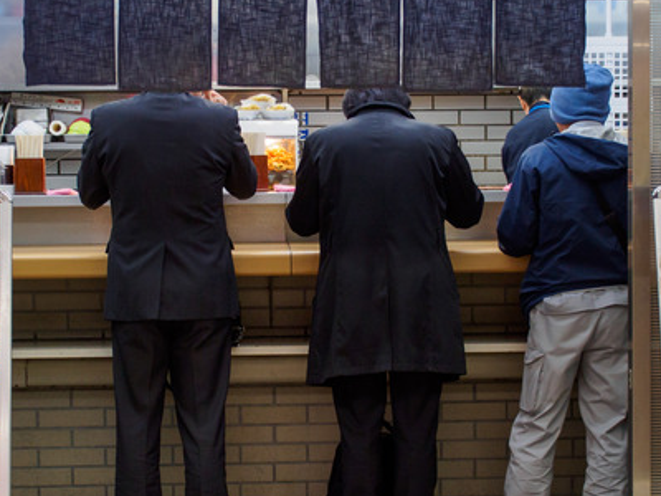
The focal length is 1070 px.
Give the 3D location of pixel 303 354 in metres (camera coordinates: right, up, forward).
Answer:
(-0.12, -0.46, 4.62)

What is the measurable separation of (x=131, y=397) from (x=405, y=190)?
4.49 ft

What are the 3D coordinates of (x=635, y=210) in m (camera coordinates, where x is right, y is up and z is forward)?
(1.09, 0.13, 3.81)

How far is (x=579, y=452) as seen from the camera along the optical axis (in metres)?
4.85

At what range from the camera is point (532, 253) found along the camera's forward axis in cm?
447

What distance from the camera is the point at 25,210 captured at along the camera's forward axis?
4782 mm

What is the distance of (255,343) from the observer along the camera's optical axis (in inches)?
186

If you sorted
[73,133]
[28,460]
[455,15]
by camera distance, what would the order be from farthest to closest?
1. [73,133]
2. [28,460]
3. [455,15]

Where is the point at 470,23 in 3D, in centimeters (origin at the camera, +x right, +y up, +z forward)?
(53, 85, 400)

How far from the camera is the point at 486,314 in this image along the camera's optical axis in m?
4.87

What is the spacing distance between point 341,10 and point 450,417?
6.34 feet

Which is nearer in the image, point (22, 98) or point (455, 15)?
point (455, 15)

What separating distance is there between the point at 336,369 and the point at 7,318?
127cm

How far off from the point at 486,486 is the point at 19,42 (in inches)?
182

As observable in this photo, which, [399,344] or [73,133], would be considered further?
[73,133]

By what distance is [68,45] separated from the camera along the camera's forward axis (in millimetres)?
3940

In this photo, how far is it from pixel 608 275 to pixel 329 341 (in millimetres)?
1168

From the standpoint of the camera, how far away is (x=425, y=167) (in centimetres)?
422

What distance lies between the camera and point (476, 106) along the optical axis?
8080 mm

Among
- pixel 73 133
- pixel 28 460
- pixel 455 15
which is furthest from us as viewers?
pixel 73 133

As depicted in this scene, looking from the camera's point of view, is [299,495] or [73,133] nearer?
[299,495]

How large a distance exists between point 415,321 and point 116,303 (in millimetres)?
1165

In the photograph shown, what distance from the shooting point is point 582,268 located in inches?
170
